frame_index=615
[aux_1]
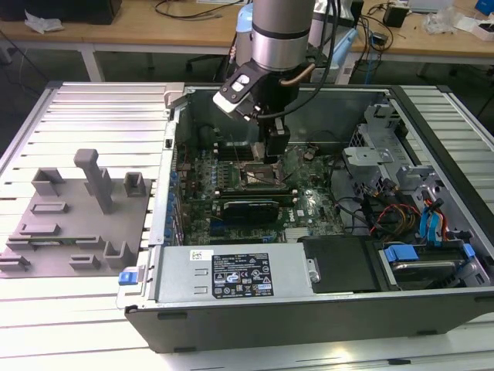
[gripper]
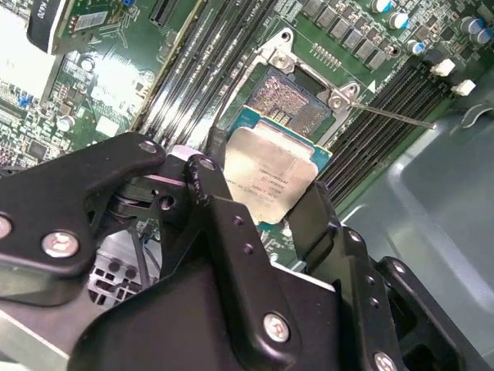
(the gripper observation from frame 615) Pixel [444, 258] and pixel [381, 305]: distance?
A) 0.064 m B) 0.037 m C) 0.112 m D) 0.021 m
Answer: C
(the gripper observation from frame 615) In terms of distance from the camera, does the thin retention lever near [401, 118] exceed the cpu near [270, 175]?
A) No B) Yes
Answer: B
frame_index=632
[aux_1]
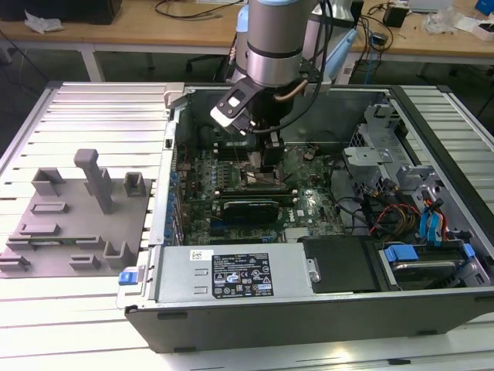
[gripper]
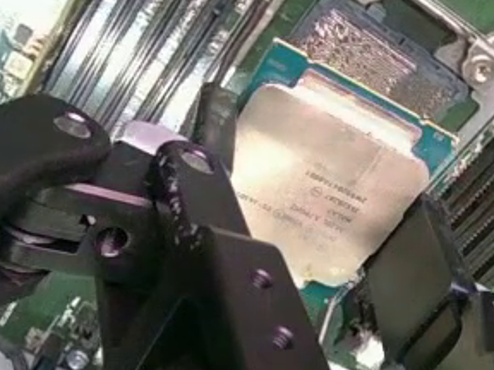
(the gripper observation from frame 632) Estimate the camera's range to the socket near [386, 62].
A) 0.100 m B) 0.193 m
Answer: B
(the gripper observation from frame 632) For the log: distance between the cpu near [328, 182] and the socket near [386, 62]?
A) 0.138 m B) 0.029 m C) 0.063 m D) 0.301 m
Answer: C
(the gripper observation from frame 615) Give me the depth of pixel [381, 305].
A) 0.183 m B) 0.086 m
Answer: B
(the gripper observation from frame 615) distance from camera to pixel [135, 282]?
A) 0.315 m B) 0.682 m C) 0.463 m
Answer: A
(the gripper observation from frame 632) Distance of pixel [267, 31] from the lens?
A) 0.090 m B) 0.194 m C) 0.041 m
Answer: B
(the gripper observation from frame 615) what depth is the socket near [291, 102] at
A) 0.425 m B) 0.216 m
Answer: B
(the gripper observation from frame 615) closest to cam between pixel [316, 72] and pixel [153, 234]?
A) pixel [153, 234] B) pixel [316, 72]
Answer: B
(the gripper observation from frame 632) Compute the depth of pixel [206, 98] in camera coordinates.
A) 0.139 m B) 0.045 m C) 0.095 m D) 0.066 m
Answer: A
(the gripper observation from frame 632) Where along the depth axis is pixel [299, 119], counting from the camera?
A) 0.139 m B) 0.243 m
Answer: A
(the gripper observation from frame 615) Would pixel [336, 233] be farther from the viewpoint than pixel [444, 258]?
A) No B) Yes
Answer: A
